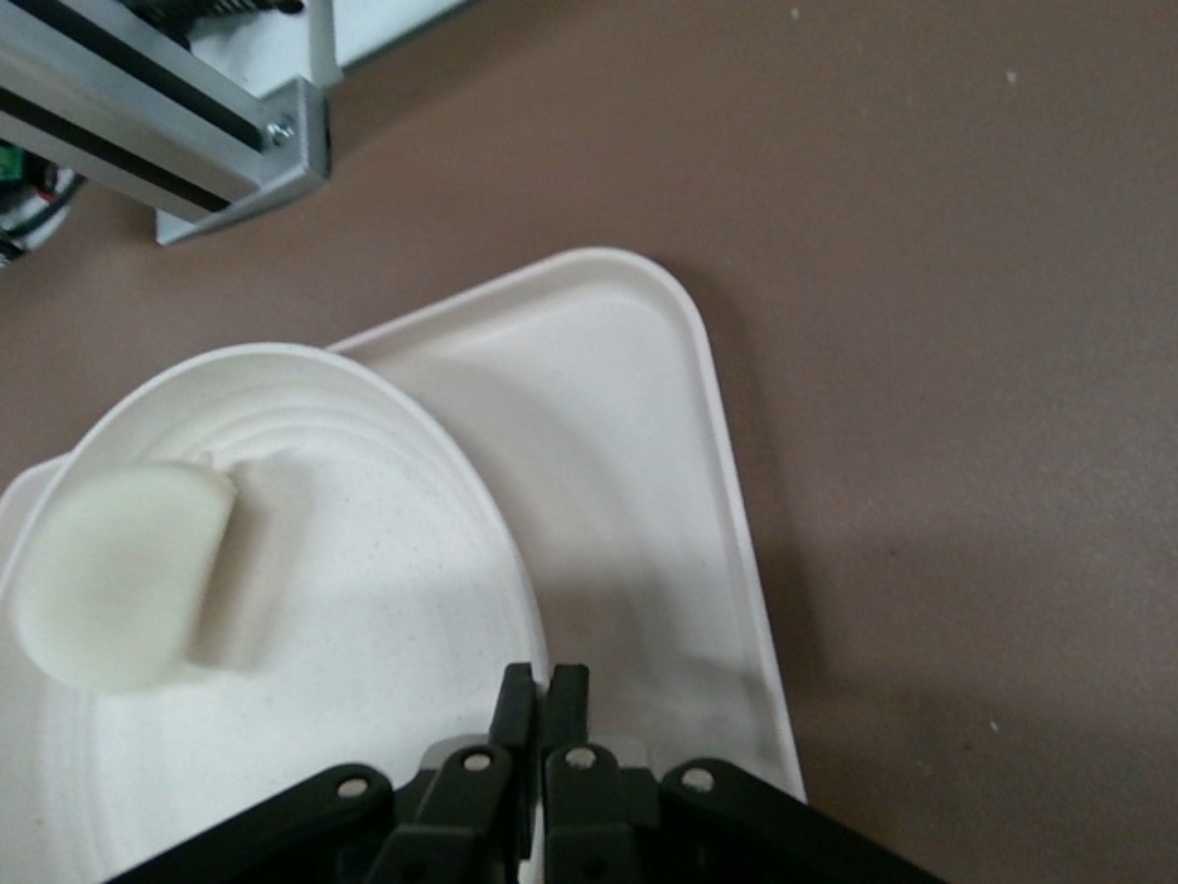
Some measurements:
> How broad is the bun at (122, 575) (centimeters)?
My estimate is 5.1 centimeters.
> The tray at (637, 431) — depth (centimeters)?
Looks like 17.9 centimeters.
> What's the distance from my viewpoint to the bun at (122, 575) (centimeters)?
Estimated at 19.6 centimeters.
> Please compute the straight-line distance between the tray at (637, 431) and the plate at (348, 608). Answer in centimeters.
Roughly 9.6 centimeters.
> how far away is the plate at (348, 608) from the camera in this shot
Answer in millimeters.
About 200 millimeters from the camera.
